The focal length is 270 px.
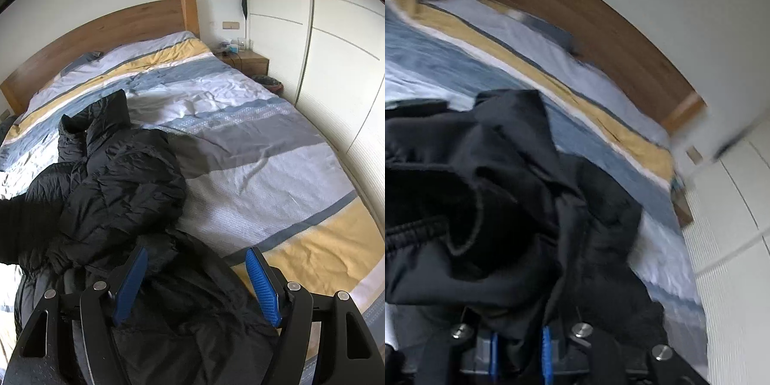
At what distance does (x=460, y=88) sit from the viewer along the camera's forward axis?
631mm

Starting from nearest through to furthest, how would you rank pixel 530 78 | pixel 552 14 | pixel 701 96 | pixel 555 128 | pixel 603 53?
1. pixel 555 128
2. pixel 530 78
3. pixel 552 14
4. pixel 603 53
5. pixel 701 96

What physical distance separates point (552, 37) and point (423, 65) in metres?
0.803

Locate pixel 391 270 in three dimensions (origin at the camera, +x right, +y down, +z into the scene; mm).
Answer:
(-68, 29, 76)

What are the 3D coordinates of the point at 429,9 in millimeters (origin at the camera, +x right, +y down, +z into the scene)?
(-577, -814, 801)

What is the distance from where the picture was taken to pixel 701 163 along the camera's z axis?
195.7 cm

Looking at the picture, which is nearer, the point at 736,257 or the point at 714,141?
the point at 736,257

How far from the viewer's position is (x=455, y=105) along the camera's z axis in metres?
0.570

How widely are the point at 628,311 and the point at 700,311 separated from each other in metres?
0.567

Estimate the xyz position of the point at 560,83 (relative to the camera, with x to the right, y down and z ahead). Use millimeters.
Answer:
(-60, -496, 1130)

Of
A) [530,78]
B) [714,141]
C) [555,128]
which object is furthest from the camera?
[714,141]

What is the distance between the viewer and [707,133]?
5.781 feet

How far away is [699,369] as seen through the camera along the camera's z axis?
66.0cm

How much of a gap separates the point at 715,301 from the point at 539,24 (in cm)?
184.4

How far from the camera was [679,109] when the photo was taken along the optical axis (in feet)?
5.225

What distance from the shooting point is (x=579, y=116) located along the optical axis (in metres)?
1.089

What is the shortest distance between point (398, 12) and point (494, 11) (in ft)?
1.518

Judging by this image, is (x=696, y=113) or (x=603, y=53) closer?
(x=603, y=53)

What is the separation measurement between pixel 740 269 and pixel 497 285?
1708 mm

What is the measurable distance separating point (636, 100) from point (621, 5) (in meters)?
0.590

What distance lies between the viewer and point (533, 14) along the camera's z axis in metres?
1.177

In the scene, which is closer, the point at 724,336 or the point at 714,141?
the point at 724,336

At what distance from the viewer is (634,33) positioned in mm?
1275
